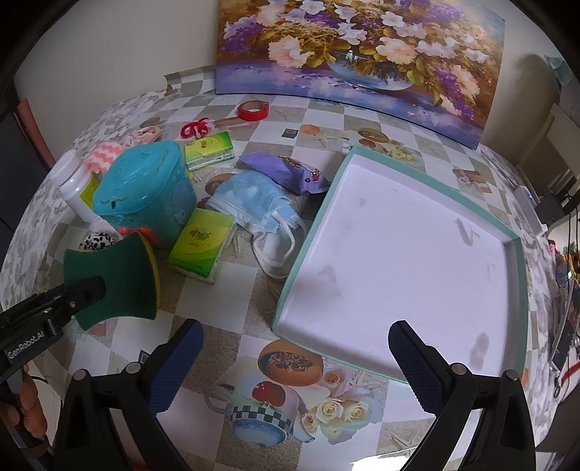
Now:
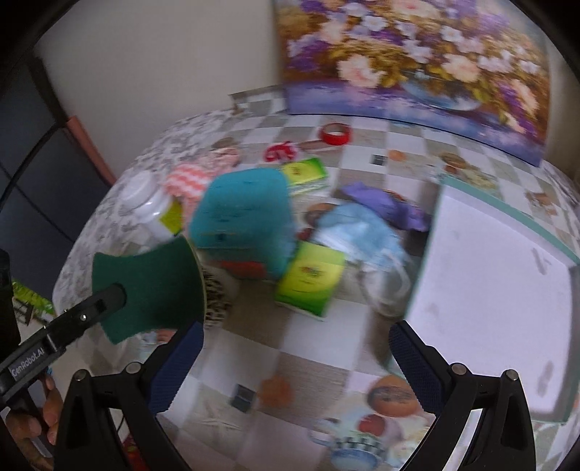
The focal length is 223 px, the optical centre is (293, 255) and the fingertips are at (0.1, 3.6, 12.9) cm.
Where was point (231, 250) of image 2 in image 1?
[121, 216]
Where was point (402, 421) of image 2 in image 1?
[301, 390]
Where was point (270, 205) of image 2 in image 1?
[157, 173]
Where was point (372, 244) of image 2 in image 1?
[259, 206]
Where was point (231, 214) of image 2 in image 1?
[123, 183]
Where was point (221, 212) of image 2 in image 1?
[117, 181]
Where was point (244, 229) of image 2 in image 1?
[131, 195]
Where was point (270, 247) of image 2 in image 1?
[156, 213]
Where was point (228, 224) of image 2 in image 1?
[119, 192]
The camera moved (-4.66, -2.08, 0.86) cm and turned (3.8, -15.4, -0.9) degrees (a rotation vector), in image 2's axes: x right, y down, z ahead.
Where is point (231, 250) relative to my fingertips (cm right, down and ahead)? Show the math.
Match in image 1: (121, 216)
Lens distortion: too large to triangulate
Estimated depth ≈ 16.1 cm
Right of the camera = (x − centre x) × depth / focal length = (231 − 293) × 16.1 / 223 = -4.5 cm
Down from the camera = (y − centre y) × depth / focal length = (250 − 255) × 16.1 / 223 = -0.4 cm
Offset = (right, down, depth) − fingertips = (-4.5, -0.4, 16.1) − (0.1, 3.6, 12.9) = (-4.6, -4.0, 3.2) cm
Between the fingers? no
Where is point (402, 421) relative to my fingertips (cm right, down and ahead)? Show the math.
Match in image 1: (301, 390)
Lens distortion: too large to triangulate
Estimated depth ≈ 13.1 cm
Right of the camera ≈ 9.1 cm
Down from the camera ≈ 13.9 cm
Offset = (right, down, depth) − fingertips = (9.1, 13.9, 13.1) − (0.1, 3.6, 12.9) = (9.0, 10.3, 0.2) cm
Between the fingers? no
